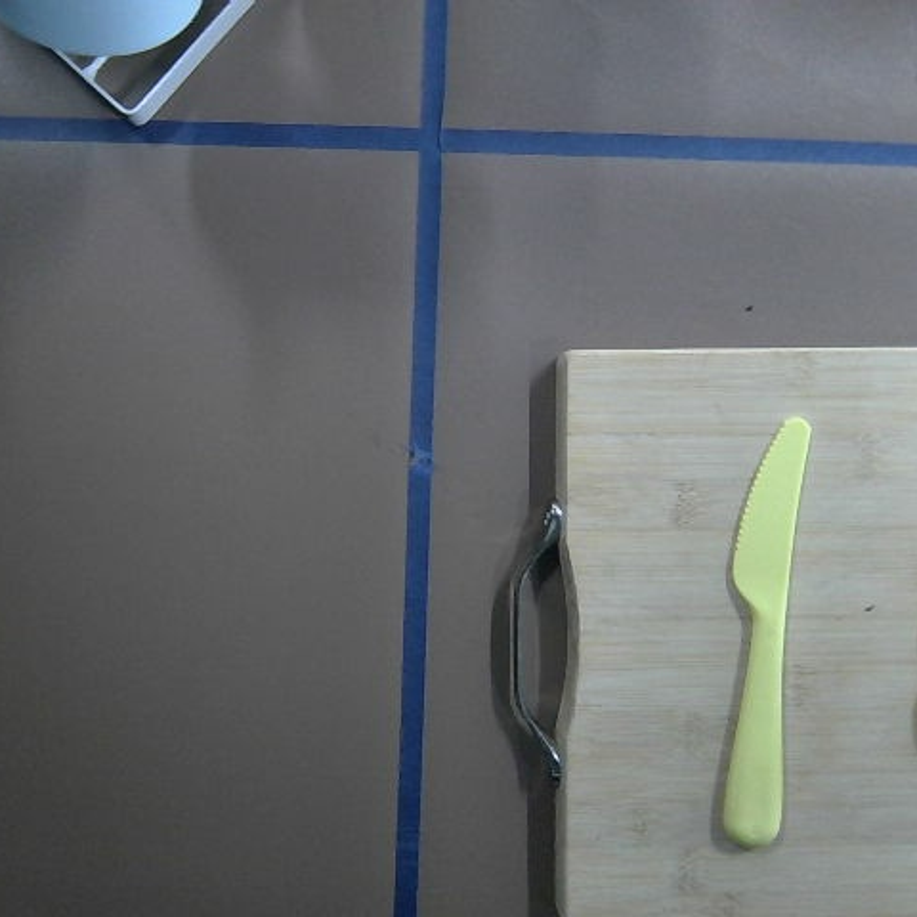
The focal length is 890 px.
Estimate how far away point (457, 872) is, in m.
0.369
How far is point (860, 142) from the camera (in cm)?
37.1
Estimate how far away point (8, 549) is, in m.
0.367
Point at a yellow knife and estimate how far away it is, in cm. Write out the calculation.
Location: (768, 516)
Endpoints: (745, 845), (775, 435)
Size in the image = √((775 − 745)² + (845 − 435)²) = 411 px
Physical size ≈ 16.4 cm
Depth = focal length × physical size / size in the image = 890 × 16.4 / 411 = 35.5 cm
